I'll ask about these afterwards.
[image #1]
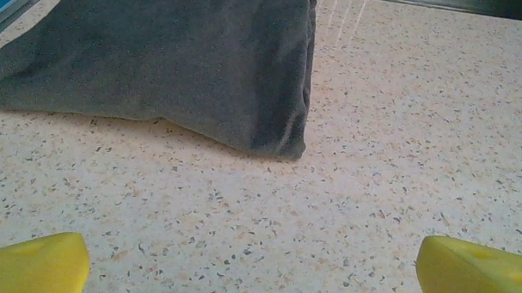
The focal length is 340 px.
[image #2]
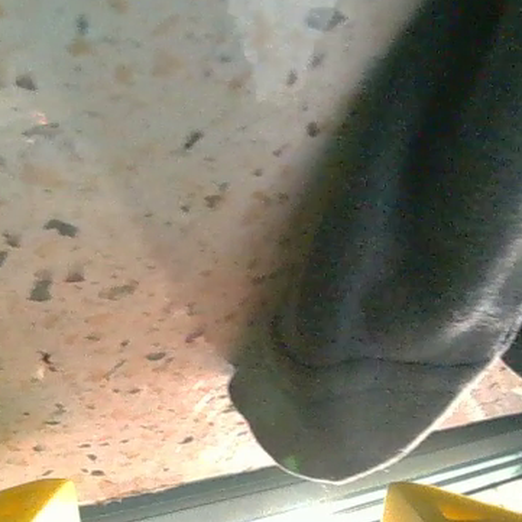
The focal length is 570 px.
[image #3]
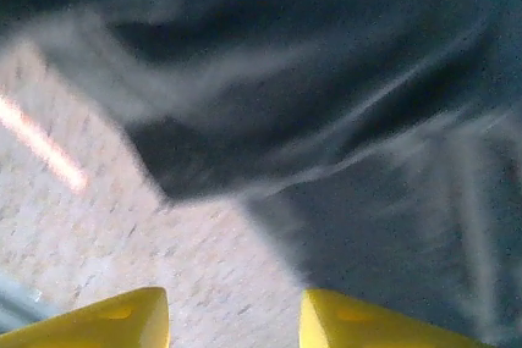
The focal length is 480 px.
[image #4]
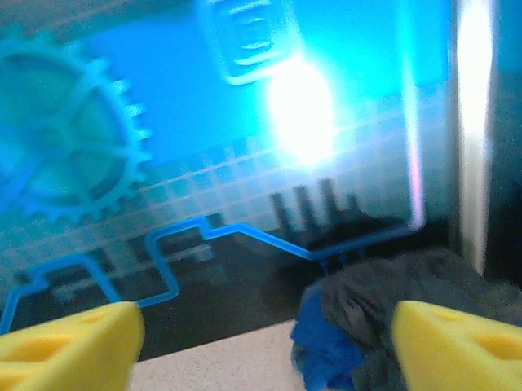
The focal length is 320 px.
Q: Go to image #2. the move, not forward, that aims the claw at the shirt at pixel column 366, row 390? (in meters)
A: Lining up the fingers on the shirt at pixel column 366, row 390 means moving them 0.023 metres right and 0.017 metres up.
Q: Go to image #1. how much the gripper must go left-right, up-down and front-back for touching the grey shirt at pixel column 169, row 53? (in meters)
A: To bring the fingertips to the grey shirt at pixel column 169, row 53, the gripper must move 0.058 metres left, 0.014 metres up and 0.165 metres forward.
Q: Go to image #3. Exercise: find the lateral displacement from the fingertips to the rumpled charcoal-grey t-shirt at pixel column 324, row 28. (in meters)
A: Seen from the wrist camera, the rumpled charcoal-grey t-shirt at pixel column 324, row 28 is offset from the fingertips by 0.028 metres right.
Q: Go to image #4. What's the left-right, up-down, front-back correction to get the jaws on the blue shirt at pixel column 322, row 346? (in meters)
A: Along the gripper's own axes, the blue shirt at pixel column 322, row 346 is offset from the fingertips by 0.083 metres right, 0.317 metres down and 0.244 metres forward.
